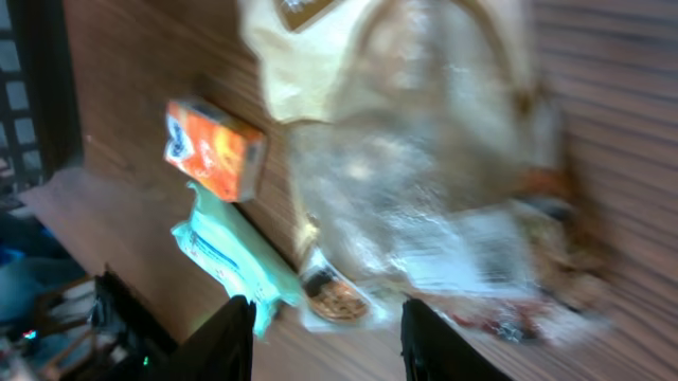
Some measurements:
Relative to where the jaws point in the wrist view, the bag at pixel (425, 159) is 2.5cm up.
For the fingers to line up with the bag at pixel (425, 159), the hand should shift 3.5cm right.
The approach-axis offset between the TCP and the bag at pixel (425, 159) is 5.8cm.
